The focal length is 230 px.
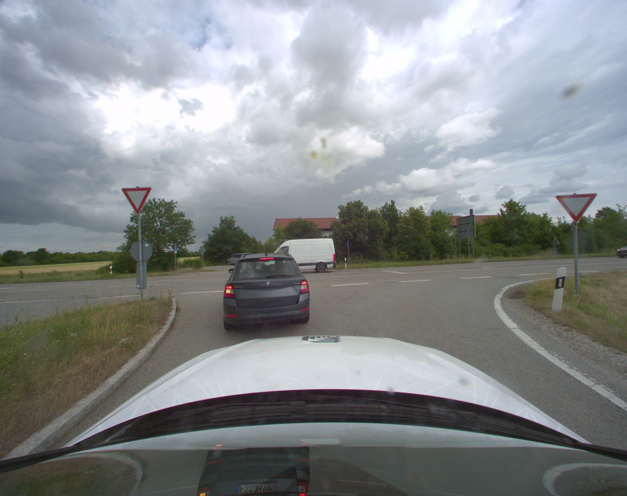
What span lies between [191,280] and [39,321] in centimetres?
1155

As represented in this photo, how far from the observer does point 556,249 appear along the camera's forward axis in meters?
33.0

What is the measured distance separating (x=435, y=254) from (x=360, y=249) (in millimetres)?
9801

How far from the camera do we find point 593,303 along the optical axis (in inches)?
222

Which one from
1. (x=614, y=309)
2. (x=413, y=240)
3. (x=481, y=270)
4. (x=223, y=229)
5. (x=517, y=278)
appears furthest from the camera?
(x=223, y=229)

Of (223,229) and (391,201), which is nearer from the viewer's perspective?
(391,201)

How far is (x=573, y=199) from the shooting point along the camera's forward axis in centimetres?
632

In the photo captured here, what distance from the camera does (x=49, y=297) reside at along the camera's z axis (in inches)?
374

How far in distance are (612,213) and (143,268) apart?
67.2 meters

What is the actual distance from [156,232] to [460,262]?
32249 mm

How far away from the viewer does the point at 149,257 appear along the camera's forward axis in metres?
26.9

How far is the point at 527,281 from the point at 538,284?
3.18m

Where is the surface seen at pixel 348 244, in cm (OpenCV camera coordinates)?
(318, -25, 2431)

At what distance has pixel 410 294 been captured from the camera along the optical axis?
24.4 feet

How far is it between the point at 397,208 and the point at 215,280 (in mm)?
33066

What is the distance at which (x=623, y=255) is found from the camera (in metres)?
22.3

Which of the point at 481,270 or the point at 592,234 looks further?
the point at 592,234

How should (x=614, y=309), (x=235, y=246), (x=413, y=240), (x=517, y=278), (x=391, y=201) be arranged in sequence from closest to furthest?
(x=614, y=309) < (x=517, y=278) < (x=413, y=240) < (x=391, y=201) < (x=235, y=246)

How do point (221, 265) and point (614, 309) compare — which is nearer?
point (614, 309)

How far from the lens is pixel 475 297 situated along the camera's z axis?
6806mm

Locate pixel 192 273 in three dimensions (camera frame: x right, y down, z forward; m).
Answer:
(-12.43, 2.67, 23.33)

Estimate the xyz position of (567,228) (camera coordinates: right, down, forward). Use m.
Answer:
(36.28, -2.52, 34.15)

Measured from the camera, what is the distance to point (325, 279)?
495 inches
